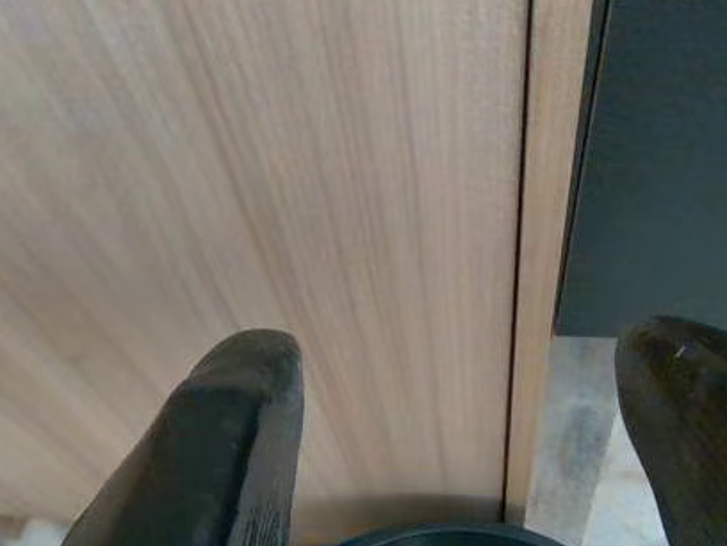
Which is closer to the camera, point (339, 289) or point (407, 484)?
point (339, 289)

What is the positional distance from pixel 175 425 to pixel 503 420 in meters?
0.388

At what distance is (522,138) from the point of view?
239 millimetres

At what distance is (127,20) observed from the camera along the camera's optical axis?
0.711 ft

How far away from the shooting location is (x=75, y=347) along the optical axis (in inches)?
16.25

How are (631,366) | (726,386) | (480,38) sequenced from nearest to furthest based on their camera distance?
(726,386) → (631,366) → (480,38)

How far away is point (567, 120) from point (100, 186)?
175mm

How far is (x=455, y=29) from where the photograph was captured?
20.7 cm

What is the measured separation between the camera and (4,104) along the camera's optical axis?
0.822ft

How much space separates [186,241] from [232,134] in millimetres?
73

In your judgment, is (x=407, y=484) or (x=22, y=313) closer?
(x=22, y=313)

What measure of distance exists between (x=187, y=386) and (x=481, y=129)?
7.18 inches

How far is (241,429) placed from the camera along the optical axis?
66 millimetres

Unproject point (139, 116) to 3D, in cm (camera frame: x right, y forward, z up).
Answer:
(-7.5, 24.9, 5.2)

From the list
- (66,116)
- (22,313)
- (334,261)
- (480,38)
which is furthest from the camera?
(22,313)

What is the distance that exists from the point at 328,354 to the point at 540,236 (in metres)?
0.152

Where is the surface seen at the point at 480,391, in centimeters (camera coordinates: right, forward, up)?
(6.6, 40.4, -6.7)

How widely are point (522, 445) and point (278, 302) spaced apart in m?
0.206

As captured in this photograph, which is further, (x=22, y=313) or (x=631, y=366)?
(x=22, y=313)

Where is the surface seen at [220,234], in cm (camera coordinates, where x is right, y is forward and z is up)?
(-5.9, 30.0, 1.6)

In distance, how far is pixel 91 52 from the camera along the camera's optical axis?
0.748 ft

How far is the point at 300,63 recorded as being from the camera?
8.77 inches

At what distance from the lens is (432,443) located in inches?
18.68
